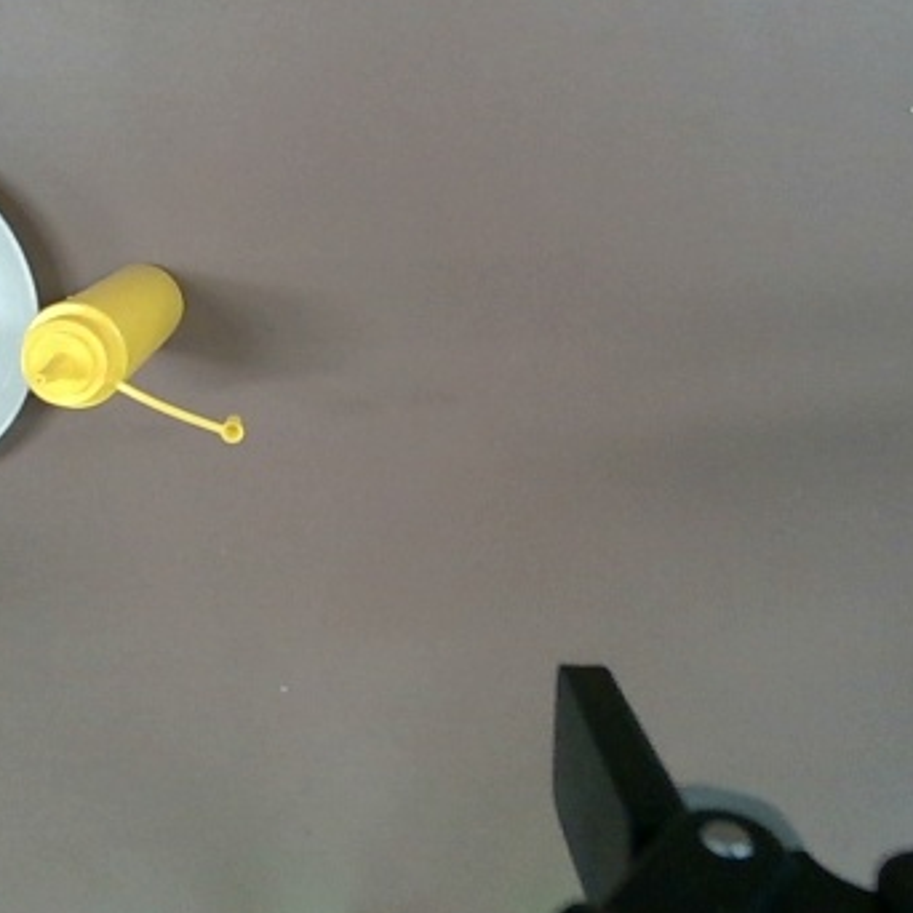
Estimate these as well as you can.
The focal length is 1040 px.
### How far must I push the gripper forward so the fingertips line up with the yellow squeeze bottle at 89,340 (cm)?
27.5 cm forward.

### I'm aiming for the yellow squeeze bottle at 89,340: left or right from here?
The yellow squeeze bottle at 89,340? left.

